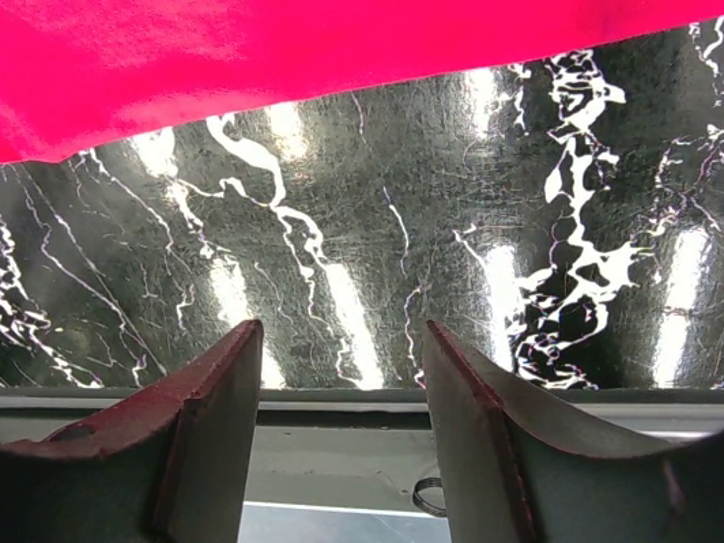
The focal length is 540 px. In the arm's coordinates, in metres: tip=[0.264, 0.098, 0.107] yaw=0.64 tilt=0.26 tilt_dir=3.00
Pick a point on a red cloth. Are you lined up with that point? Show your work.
Red cloth: at (59, 42)
Spot straight below the gripper: (386, 160)
Gap right in the picture ≈ -0.126 m
Gap up in the picture ≈ 0.047 m
Picture right, in the arm's axes = (cos(yaw), sin(yaw)) = (cos(0.64), sin(0.64)) = (0.802, 0.597)
Picture up, in the arm's axes = (-sin(yaw), cos(yaw)) = (-0.597, 0.802)
Move = gap right × picture right + gap up × picture up = -0.126 × (0.802, 0.597) + 0.047 × (-0.597, 0.802) = (-0.129, -0.038) m
Target = tip + move = (0.264, 0.098) + (-0.129, -0.038) = (0.135, 0.060) m
Distance to move = √((-0.129)² + (-0.038)²) = 0.134 m
Lined up (within 0.02 m)? 0.134 ≥ 0.02, so no
